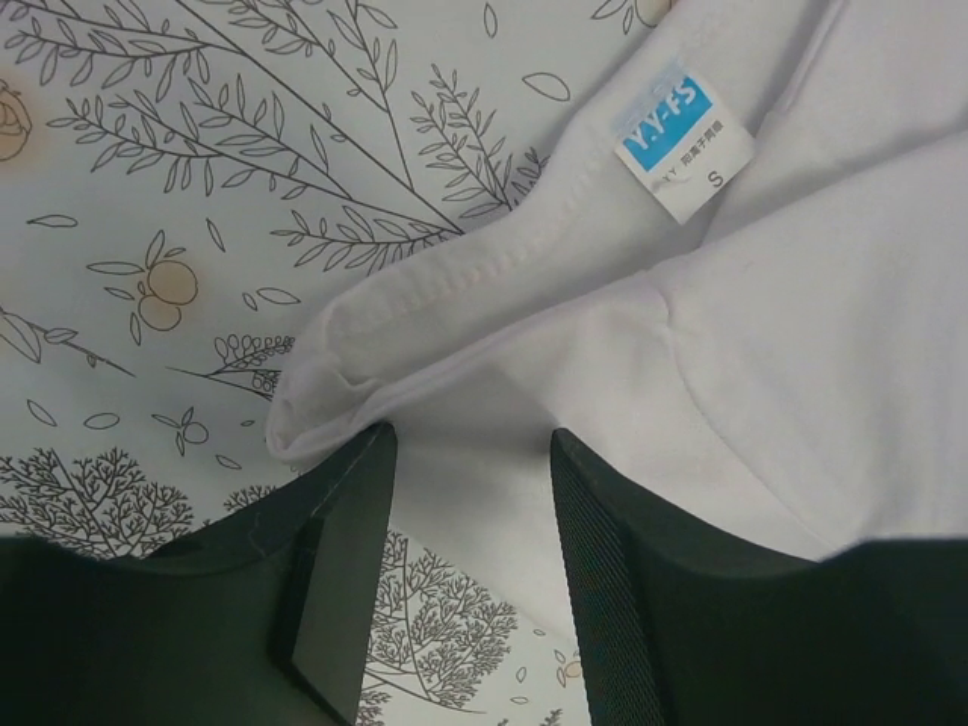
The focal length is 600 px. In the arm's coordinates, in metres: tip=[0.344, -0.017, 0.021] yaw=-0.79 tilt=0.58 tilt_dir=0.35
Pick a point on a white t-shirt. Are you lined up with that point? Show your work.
White t-shirt: at (757, 318)
Where the gripper would land: (464, 435)
Gap right in the image ≈ 0.080 m
Gap up in the image ≈ 0.027 m
Image right, in the arm's axes = (cos(yaw), sin(yaw)) = (cos(-0.79), sin(-0.79)) = (0.704, -0.710)
Image up, in the arm's axes = (-sin(yaw), cos(yaw)) = (0.710, 0.704)
Move = gap right × image right + gap up × image up = 0.080 × (0.704, -0.710) + 0.027 × (0.710, 0.704) = (0.075, -0.038) m
Target = tip + move = (0.344, -0.017) + (0.075, -0.038) = (0.419, -0.055) m
Distance to move = √(0.075² + (-0.038)²) = 0.084 m
Lined up (within 0.02 m)? 0.084 ≥ 0.02, so no
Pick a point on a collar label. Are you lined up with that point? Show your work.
Collar label: at (684, 129)
Where the gripper would land: (464, 435)
Gap right in the image ≈ 0.055 m
Gap up in the image ≈ 0.074 m
Image right, in the arm's axes = (cos(yaw), sin(yaw)) = (cos(-0.79), sin(-0.79)) = (0.704, -0.710)
Image up, in the arm's axes = (-sin(yaw), cos(yaw)) = (0.710, 0.704)
Move = gap right × image right + gap up × image up = 0.055 × (0.704, -0.710) + 0.074 × (0.710, 0.704) = (0.091, 0.013) m
Target = tip + move = (0.344, -0.017) + (0.091, 0.013) = (0.435, -0.004) m
Distance to move = √(0.091² + 0.013²) = 0.092 m
Lined up (within 0.02 m)? 0.092 ≥ 0.02, so no
